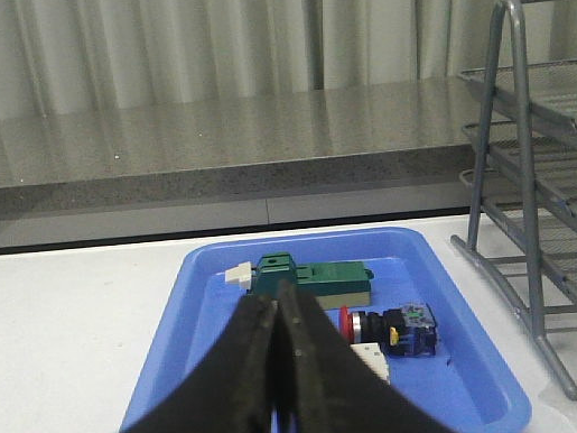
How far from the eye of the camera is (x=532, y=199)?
42.2cm

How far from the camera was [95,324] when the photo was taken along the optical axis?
0.555 metres

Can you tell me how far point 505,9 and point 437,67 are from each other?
0.813 meters

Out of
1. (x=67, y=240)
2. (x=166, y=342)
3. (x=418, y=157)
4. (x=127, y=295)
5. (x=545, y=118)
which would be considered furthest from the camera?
(x=67, y=240)

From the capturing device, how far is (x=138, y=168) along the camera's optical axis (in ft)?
2.418

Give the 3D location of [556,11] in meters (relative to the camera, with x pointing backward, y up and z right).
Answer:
(-1.187, 0.437, 0.572)

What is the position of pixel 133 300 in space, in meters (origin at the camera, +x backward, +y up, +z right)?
(-0.596, -0.090, -0.168)

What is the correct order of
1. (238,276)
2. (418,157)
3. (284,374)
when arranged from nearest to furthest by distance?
(284,374) → (238,276) → (418,157)

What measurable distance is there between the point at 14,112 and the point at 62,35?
222 millimetres

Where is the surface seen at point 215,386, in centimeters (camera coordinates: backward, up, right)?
(-7.9, -2.4, -1.0)

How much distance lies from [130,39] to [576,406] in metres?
1.120

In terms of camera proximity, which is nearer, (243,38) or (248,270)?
(248,270)

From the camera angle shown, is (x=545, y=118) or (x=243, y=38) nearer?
(x=545, y=118)

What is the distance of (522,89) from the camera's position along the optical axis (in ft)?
1.360

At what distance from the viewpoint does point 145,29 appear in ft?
3.997

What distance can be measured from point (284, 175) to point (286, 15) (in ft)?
1.978

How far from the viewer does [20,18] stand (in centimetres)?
123.1

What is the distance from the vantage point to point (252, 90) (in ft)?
4.031

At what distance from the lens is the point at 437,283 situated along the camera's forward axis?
50.6 centimetres

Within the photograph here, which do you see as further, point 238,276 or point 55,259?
point 55,259

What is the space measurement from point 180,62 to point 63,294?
2.337 ft

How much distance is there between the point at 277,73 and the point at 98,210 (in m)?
0.649

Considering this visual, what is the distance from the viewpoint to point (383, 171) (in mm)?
712
